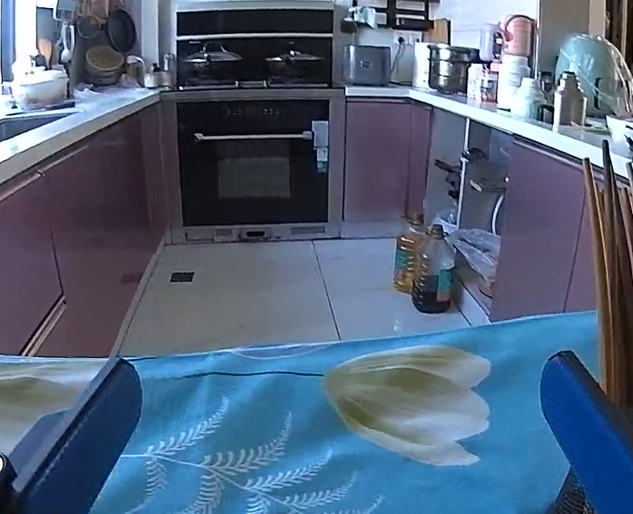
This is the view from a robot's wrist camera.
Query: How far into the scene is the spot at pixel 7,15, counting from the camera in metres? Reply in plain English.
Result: From the lens, the spot at pixel 7,15 is about 1.73 m away.
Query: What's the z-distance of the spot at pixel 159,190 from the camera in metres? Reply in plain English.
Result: As far as I can tell, the spot at pixel 159,190 is 2.32 m from the camera.
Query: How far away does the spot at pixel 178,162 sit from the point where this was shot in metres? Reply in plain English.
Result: From where the picture was taken, the spot at pixel 178,162 is about 2.32 m away.
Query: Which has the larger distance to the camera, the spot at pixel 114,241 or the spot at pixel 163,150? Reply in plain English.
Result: Looking at the spot at pixel 114,241 and the spot at pixel 163,150, the one further back is the spot at pixel 163,150.
